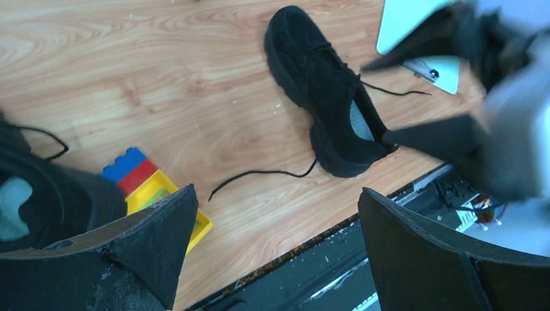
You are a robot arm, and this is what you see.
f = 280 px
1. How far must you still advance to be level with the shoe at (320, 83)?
Something like 24.5cm.
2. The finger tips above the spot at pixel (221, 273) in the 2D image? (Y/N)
Y.
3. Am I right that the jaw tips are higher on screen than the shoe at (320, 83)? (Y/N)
N.
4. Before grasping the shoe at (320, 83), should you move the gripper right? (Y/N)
Y.
